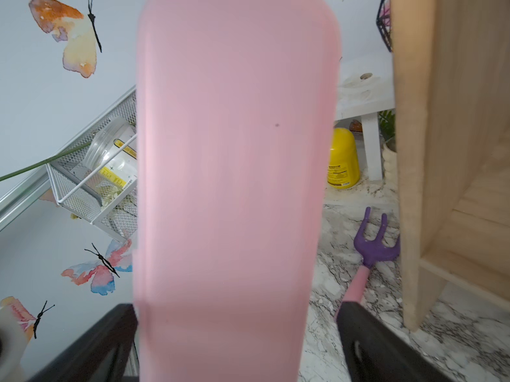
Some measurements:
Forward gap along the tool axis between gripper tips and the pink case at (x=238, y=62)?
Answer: 0.016 meters
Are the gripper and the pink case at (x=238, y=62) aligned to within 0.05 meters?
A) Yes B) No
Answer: B) No
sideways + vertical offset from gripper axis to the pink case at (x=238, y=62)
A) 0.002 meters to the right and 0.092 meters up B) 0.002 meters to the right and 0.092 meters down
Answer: A) 0.002 meters to the right and 0.092 meters up
